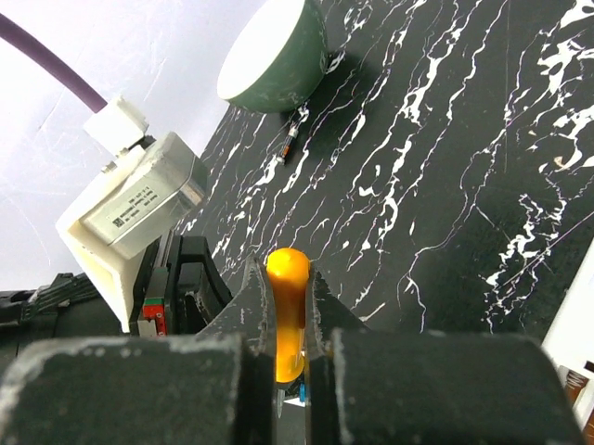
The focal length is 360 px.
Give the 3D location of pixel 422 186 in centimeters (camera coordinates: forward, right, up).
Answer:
(26.4, 8.9, 2.9)

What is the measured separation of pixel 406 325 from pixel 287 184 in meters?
0.21

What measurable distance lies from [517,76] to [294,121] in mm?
248

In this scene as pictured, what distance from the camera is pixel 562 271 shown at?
0.18 m

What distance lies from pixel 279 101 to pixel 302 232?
176mm

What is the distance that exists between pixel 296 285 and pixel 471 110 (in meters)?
0.22

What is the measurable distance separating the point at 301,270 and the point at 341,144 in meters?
0.26

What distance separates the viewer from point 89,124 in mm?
152

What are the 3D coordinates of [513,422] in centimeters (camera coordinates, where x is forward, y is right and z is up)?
(3.0, 1.8, -1.6)

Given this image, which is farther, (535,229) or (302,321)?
(535,229)

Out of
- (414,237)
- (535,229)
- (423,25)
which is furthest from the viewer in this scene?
(423,25)

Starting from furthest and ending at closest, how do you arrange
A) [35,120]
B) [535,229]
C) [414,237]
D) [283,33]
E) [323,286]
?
[35,120] → [283,33] → [414,237] → [535,229] → [323,286]

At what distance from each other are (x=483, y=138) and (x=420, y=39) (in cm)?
14.4

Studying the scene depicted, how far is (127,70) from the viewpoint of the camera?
0.57 meters

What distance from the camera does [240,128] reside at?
0.55 metres

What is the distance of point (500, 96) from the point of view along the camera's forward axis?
0.25m

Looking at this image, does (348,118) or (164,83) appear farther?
(164,83)

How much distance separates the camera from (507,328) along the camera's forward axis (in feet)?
0.62

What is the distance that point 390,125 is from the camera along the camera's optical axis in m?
0.32

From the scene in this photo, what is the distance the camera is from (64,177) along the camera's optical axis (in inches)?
22.10

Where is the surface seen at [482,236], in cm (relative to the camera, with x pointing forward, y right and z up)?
(21.8, 10.9, -0.6)

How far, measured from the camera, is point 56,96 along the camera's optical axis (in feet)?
1.73

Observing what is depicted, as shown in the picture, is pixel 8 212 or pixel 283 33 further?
pixel 8 212
